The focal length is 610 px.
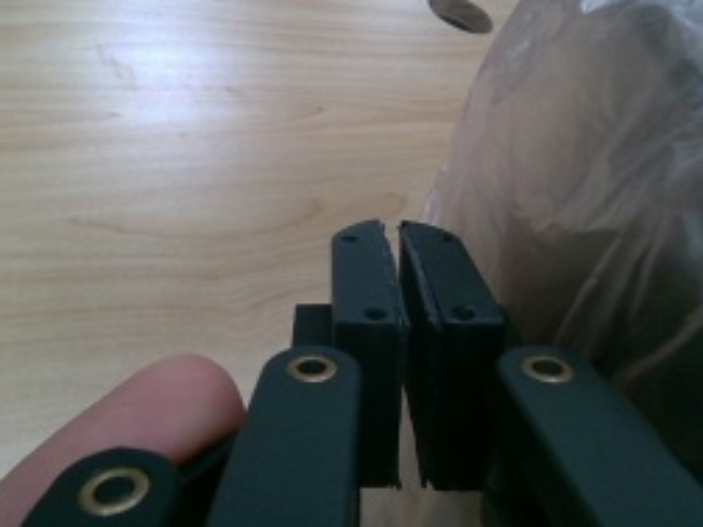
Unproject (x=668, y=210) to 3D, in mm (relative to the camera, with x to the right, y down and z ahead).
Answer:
(40, -7, 77)

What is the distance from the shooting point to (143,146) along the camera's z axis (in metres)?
0.247

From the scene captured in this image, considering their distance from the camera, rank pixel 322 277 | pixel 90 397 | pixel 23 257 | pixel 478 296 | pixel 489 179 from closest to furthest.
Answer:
pixel 478 296
pixel 489 179
pixel 90 397
pixel 23 257
pixel 322 277

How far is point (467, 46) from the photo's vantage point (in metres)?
0.389

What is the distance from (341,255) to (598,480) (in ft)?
0.171

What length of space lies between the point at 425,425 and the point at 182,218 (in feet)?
0.553

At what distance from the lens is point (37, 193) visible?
8.50 inches

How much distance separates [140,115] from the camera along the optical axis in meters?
0.257

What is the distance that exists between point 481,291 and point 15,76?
24.3cm

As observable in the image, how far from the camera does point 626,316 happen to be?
3.28 inches

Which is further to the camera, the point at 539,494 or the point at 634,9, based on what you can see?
the point at 634,9

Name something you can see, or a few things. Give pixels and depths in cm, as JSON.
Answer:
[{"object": "liner", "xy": [693, 182], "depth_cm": 7.5}]

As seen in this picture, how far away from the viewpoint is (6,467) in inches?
6.32

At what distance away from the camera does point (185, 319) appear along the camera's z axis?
205 millimetres

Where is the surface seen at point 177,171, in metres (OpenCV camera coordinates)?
(-0.071, -0.038, 0.244)

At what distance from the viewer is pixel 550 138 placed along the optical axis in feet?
0.337

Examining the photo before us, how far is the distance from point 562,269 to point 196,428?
59mm
